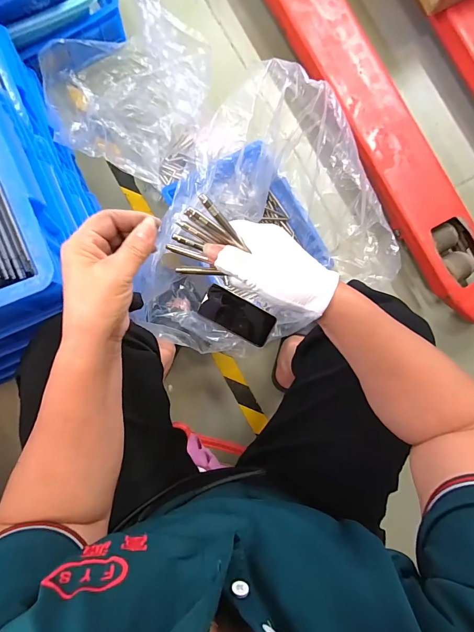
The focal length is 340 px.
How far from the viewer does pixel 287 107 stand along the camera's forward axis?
0.614 metres

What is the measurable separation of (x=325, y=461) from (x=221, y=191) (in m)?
0.469

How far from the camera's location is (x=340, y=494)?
1.344ft

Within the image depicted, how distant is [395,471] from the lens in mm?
427

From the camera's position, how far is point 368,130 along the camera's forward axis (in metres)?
0.829

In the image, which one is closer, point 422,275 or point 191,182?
point 191,182

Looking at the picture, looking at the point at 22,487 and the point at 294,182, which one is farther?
the point at 294,182

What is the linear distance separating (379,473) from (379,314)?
0.238 m

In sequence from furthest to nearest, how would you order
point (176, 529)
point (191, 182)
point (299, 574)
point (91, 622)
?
1. point (191, 182)
2. point (176, 529)
3. point (299, 574)
4. point (91, 622)

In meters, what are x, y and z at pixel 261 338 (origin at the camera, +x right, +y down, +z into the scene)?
(0.052, 0.047, 0.716)

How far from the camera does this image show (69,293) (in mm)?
276

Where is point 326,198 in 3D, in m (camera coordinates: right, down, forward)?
(0.234, -0.309, 0.884)

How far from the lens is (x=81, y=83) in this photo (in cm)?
83.4

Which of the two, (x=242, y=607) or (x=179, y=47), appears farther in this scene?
(x=179, y=47)

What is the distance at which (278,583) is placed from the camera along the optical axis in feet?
0.692

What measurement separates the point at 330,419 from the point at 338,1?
99.9cm

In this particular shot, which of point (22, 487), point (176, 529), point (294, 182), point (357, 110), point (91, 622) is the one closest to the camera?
point (91, 622)

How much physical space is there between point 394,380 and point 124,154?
30.22 inches

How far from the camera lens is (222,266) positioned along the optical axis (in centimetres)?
30.9

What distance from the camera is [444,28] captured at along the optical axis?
862mm

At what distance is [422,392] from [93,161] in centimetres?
88.0

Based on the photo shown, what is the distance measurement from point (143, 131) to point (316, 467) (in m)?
0.826

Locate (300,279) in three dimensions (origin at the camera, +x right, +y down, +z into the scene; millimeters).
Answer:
(58, -34, 306)
